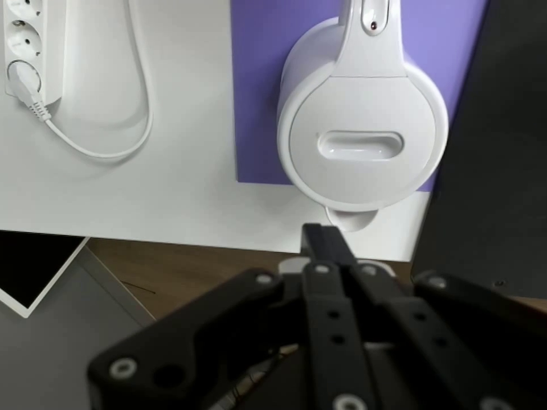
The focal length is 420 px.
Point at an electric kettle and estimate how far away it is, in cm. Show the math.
Location: (364, 105)
Opposite edges: (277, 142), (427, 76)
Size in the image = √((427 − 277)² + (142 − 76)²) = 164 px
Physical size ≈ 10.9 cm
Distance from the camera = focal length × physical size ÷ size in the image = 420 × 10.9 ÷ 164 = 27.9 cm
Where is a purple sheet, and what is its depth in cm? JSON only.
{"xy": [254, 119], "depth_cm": 49.2}
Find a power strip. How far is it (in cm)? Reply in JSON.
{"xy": [56, 51], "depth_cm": 46.6}
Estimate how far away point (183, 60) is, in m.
0.469
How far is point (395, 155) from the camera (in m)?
0.305
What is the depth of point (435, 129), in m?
0.292
